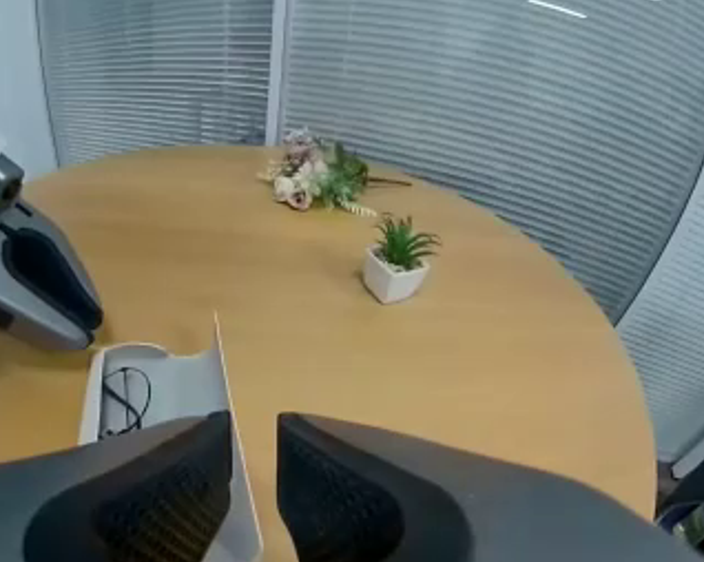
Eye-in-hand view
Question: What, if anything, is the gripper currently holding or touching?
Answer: The gripper does not appear to be holding anything between its fingers.

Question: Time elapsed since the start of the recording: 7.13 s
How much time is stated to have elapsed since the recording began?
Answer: The stated elapsed time is 7.13 seconds.

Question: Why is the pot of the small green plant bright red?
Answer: The pot is white, not red.

Question: So how far away from us is point (277, 18) in this picture? Roughly is fine.
Answer: Its depth is about 0.67 metres.

Question: quick q: point (5, 224) farther from cam than point (111, 74)? Answer yes or no.
Answer: No.

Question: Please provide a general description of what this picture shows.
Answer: The picture shows a rounded wooden table bearing a small potted plant, a bunch of flowers and an open light-coloured container with a dark, thin-framed item inside, with gripper fingers in the foreground and window blinds behind.

